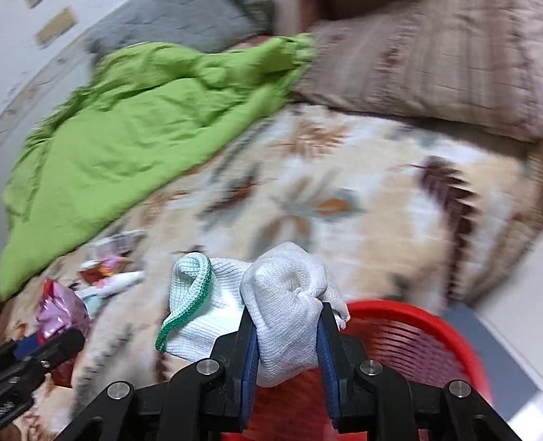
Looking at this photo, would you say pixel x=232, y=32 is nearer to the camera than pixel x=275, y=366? No
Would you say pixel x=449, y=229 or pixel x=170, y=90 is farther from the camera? pixel x=170, y=90
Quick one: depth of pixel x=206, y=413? Maybe 6.4 centimeters.
